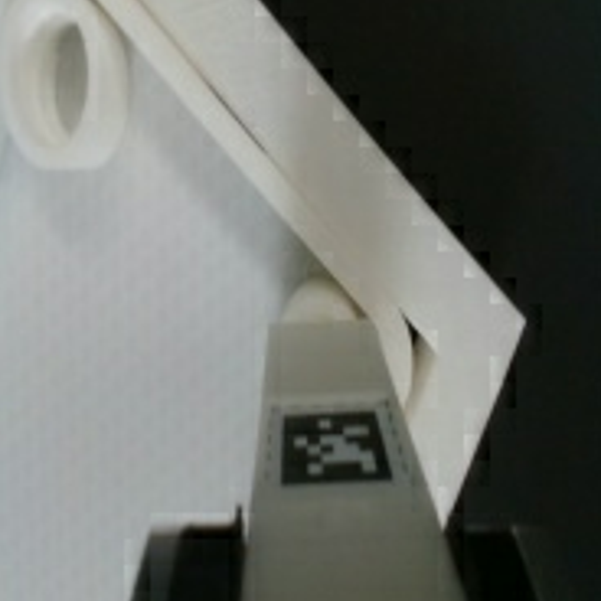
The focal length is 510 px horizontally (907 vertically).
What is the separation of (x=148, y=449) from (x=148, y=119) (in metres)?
0.070

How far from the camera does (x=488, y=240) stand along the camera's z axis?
185mm

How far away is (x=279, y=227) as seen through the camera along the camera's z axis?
0.188 m

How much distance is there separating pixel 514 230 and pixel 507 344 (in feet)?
0.109

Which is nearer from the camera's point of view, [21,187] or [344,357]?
[344,357]

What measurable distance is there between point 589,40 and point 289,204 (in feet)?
0.364

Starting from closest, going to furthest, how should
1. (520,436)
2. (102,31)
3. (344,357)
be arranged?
(344,357), (102,31), (520,436)

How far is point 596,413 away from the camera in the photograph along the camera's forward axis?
18.7cm

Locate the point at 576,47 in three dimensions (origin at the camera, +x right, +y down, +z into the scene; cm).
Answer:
(9.6, -5.0, 17.9)

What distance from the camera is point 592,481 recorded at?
0.619 ft

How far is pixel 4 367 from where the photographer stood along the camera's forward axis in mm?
200

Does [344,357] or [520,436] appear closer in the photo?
[344,357]

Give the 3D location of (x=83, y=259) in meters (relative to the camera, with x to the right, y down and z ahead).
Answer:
(-0.081, -0.009, 0.194)

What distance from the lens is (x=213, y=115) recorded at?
161mm

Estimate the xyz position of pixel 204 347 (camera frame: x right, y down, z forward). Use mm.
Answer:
(-36, 10, 194)

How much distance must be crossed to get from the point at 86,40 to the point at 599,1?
172 mm

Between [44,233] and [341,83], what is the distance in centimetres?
11.4

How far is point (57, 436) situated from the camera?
0.658ft

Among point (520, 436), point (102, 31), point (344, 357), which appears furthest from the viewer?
point (520, 436)

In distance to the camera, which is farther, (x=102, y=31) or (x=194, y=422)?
(x=194, y=422)

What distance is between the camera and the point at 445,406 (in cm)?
16.5

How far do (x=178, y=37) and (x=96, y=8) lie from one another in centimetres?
2.9

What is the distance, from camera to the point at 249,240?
18.9 cm
